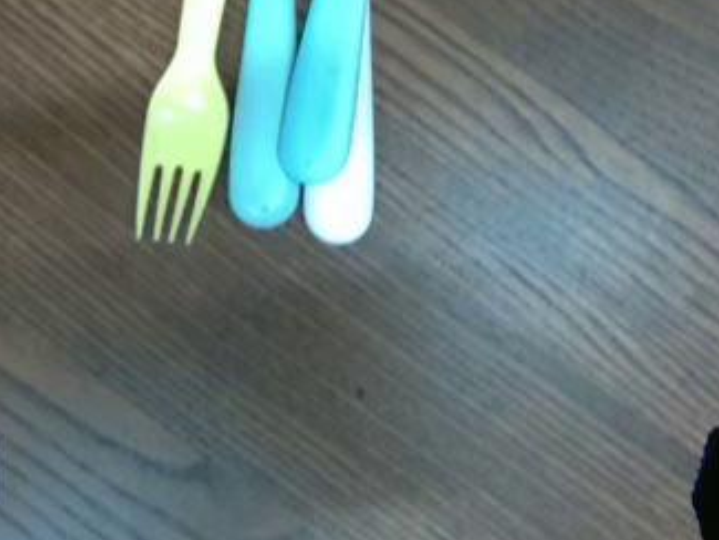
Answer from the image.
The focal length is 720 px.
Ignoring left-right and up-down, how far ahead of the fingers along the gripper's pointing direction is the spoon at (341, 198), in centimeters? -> Along the tool axis, the spoon at (341, 198) sits beyond the tool tip by 13.1 cm.
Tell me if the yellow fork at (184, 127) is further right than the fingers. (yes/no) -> No.
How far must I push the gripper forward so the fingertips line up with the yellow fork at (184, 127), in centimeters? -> In the gripper's forward direction, the gap from the tips to the yellow fork at (184, 127) measures 14.1 cm.
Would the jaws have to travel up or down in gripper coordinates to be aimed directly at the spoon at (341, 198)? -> In gripper coordinates, the vertical direction toward the spoon at (341, 198) is down.
